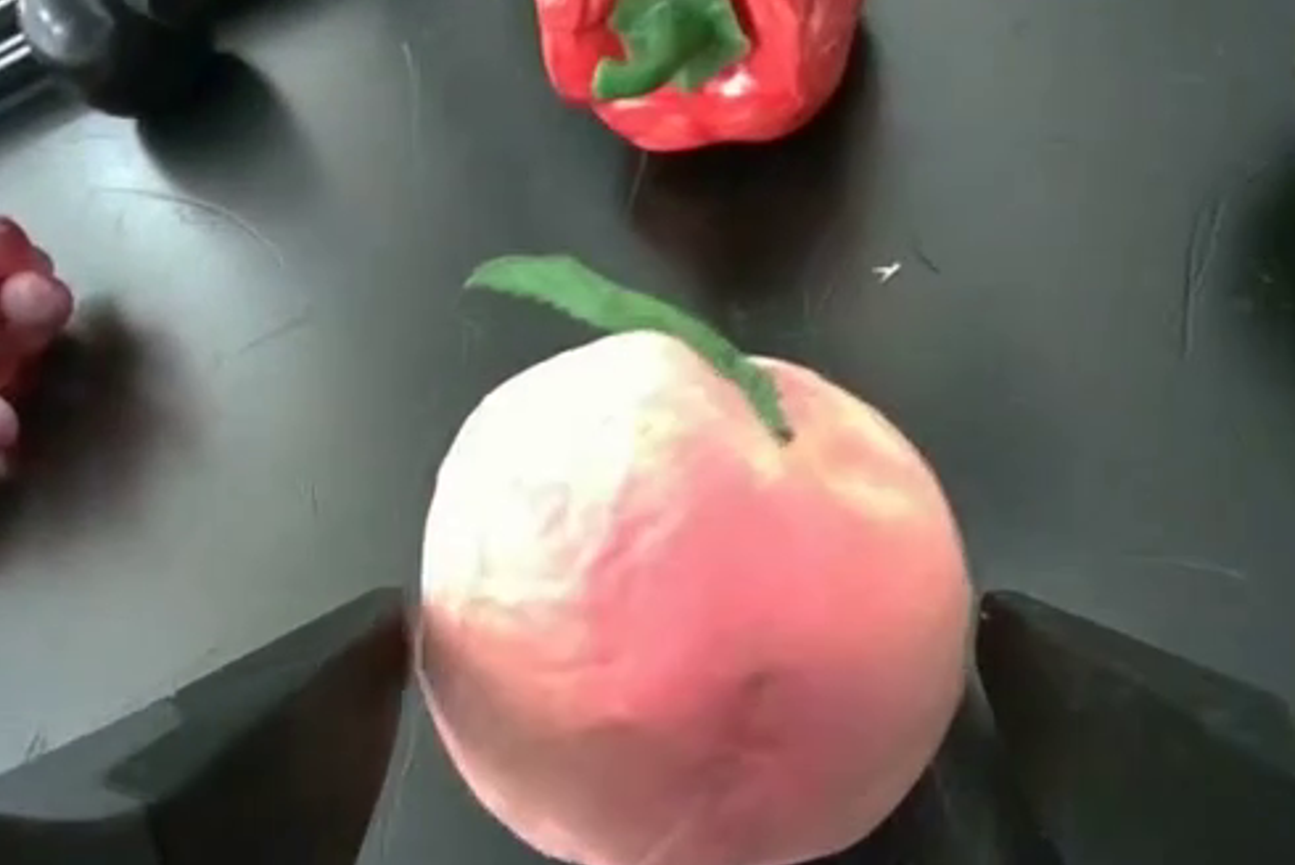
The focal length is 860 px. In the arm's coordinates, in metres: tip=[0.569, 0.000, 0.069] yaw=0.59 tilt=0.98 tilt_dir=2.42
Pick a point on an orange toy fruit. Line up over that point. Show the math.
Orange toy fruit: pixel (699, 588)
Where the gripper would land: (699, 625)
Gap right in the picture ~ 0.007 m
Gap up in the picture ~ -0.006 m, after correcting for the viewing angle (in raw pixels, the point is above the landing spot)
Picture right, in the arm's axes = (cos(yaw), sin(yaw)) = (cos(0.59), sin(0.59)) = (0.831, 0.556)
Picture up, in the arm's axes = (-sin(yaw), cos(yaw)) = (-0.556, 0.831)
Move = gap right * picture right + gap up * picture up = 0.007 * (0.831, 0.556) + (-0.006) * (-0.556, 0.831) = (0.009, -0.001) m
New position = tip + move = (0.569, 0.000) + (0.009, -0.001) = (0.578, -0.001) m
Length of the move = sqrt(0.009**2 + (-0.001)**2) = 0.009 m
Lined up before the move (within 0.02 m)? 0.009 < 0.02, so yes
